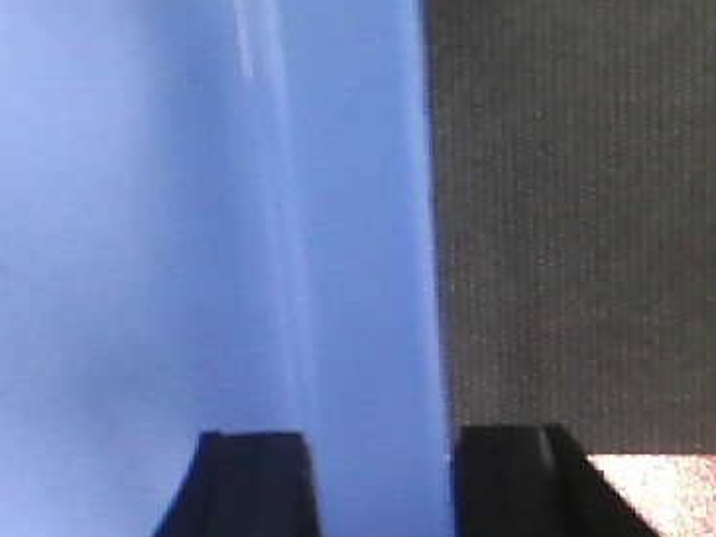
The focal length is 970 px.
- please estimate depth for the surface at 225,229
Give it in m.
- 0.152 meters.
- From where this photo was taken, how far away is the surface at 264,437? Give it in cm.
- 10.6 centimeters.
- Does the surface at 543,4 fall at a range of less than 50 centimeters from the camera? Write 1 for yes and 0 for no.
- 1
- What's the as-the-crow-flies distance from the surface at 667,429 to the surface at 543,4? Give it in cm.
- 10.1 centimeters.
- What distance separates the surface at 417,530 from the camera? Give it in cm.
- 10.1 centimeters.
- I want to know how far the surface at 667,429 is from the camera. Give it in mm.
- 226 millimeters.
